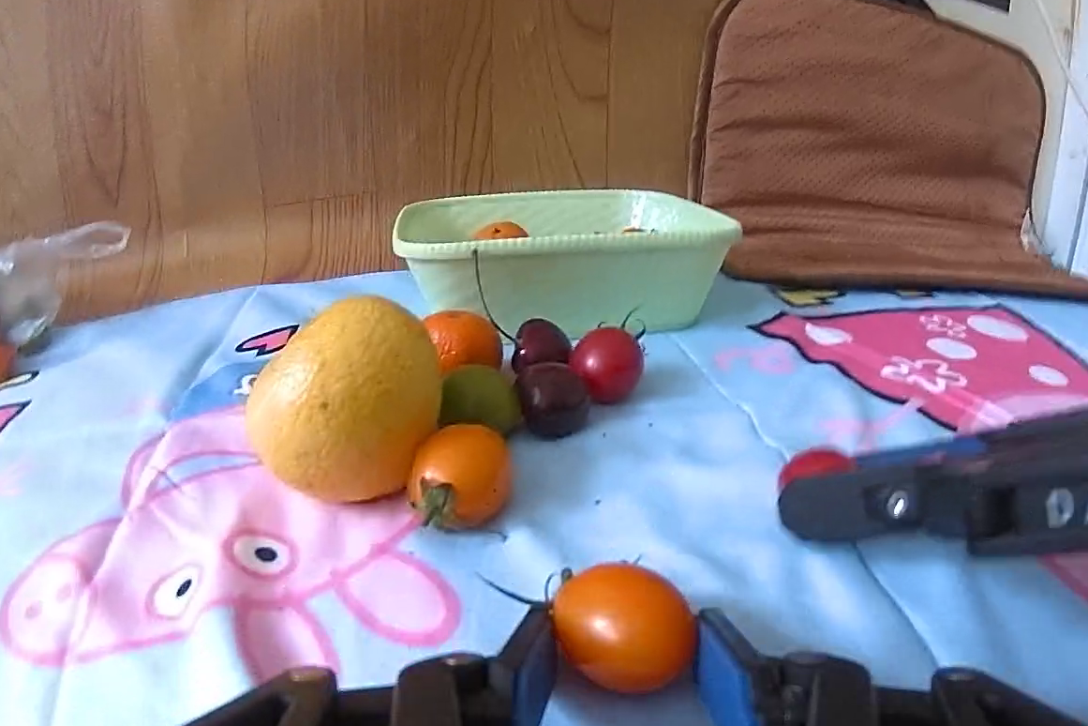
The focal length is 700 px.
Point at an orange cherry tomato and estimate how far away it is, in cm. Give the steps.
Position in the image: (624, 641)
Edges: (609, 562), (642, 694)
Span in the image = √((642 − 609)² + (694 − 562)²) = 136 px
Physical span ≈ 2.9 cm
Distance from the camera = focal length × physical span / span in the image = 700 × 2.9 / 136 = 14.9 cm
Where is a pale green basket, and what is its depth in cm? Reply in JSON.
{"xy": [566, 267], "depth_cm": 30.7}
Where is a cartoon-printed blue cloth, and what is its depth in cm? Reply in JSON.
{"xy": [664, 458], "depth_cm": 24.2}
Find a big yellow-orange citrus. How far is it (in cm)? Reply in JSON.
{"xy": [348, 399], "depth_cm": 18.5}
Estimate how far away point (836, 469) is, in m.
0.192
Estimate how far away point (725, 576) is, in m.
0.191
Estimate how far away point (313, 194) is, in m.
0.456
